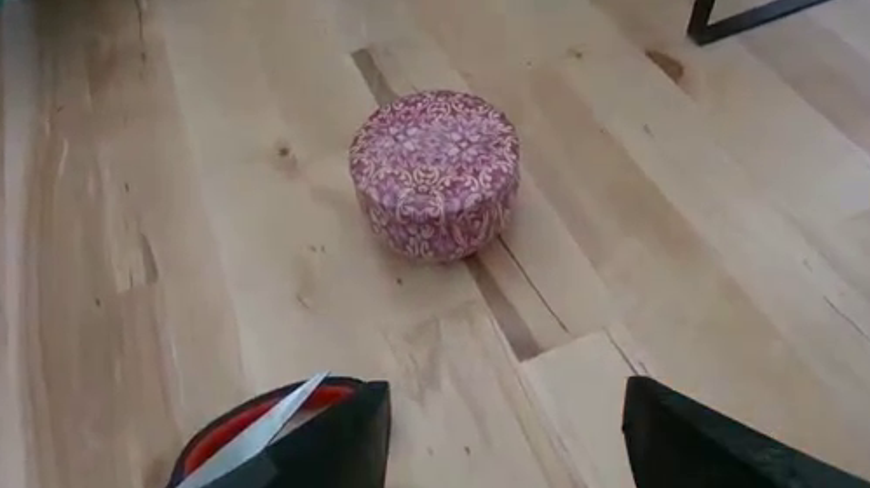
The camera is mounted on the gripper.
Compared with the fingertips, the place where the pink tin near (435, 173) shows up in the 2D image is higher.
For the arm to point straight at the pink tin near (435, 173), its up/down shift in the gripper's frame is 1.2 inches up.
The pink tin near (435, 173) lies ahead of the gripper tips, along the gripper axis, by 4.0 inches.
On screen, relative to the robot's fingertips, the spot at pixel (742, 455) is lower.
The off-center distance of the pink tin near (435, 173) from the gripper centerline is 0.7 inches to the left.
